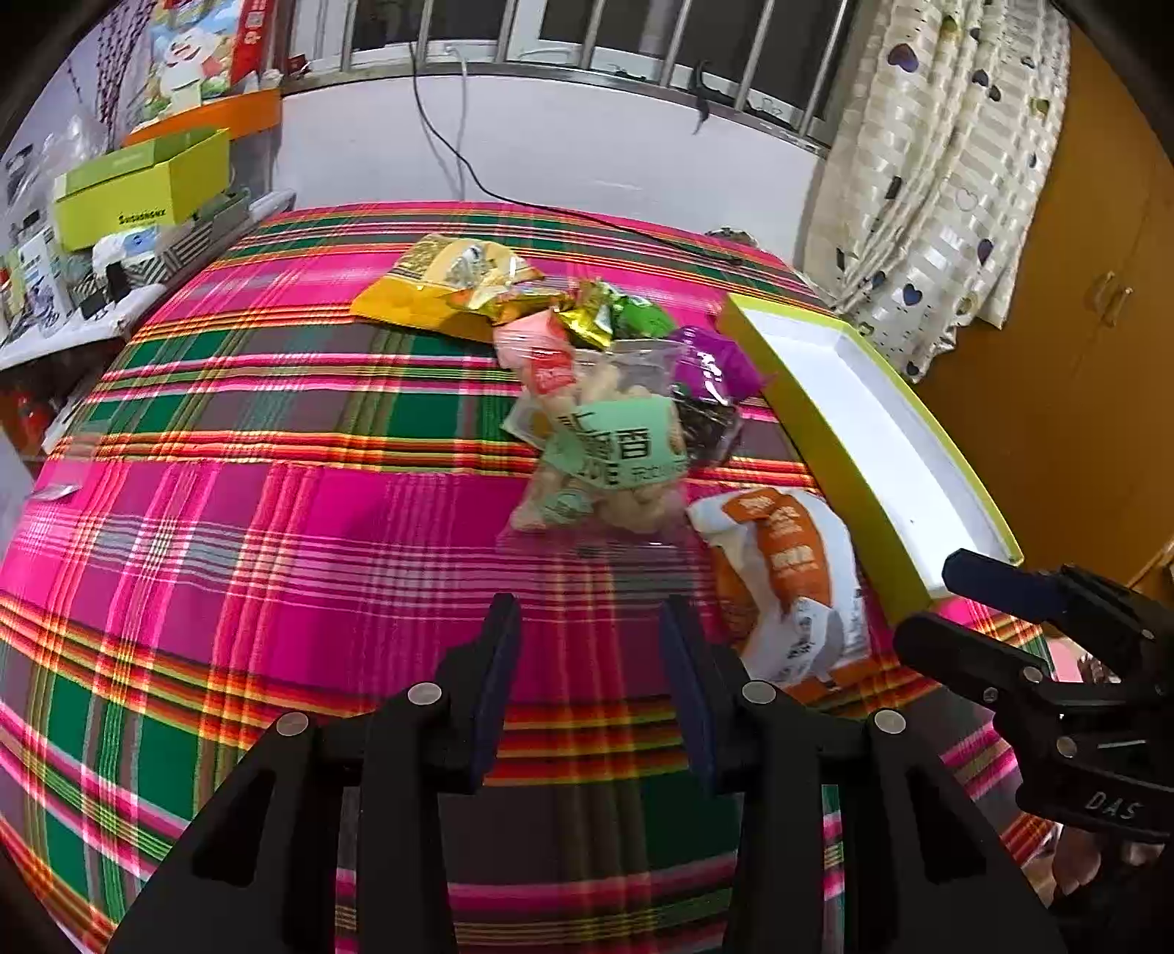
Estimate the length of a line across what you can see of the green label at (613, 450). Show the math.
Real size ≈ 3.2 cm
Endpoints: (608, 401), (618, 489)
Size in the image = √((618 − 608)² + (489 − 401)²) = 89 px
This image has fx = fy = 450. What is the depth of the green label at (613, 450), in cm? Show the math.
Depth = focal length × real size ÷ size in the image = 450 × 3.2 ÷ 89 = 16.2 cm
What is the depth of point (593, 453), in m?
0.168
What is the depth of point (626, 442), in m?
0.163
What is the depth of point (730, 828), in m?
0.126
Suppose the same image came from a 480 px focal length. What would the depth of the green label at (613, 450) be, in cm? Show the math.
Depth = focal length × real size ÷ size in the image = 480 × 3.2 ÷ 89 = 17.3 cm
